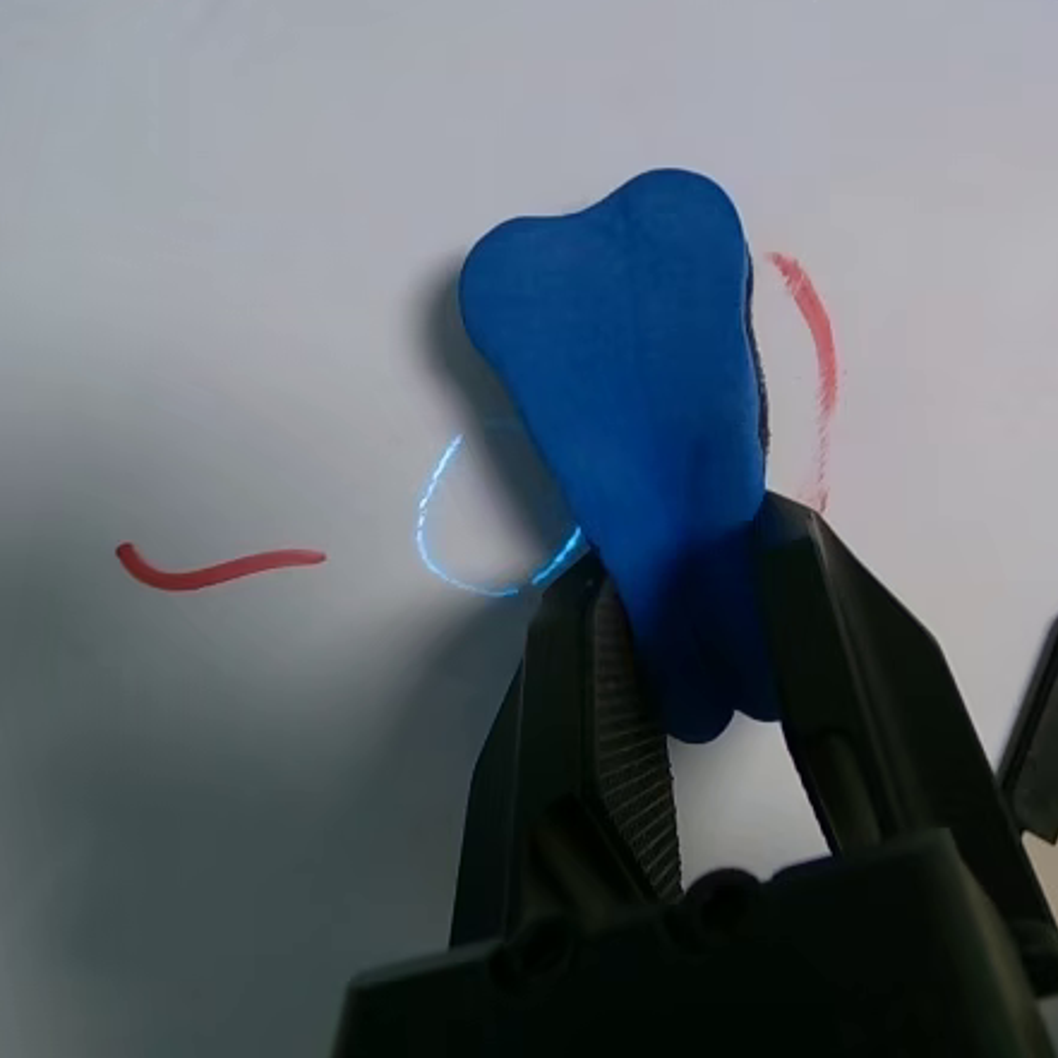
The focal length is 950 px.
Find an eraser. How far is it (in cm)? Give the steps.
Location: (615, 363)
Edges: (580, 211), (760, 717)
Span in the image = √((760 - 580)² + (717 - 211)²) = 537 px
True span ≈ 7.6 cm
Depth = focal length × true span / span in the image = 950 × 7.6 / 537 = 13.4 cm
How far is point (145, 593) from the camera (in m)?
0.159
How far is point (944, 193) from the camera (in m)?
0.164
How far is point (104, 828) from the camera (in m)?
0.160
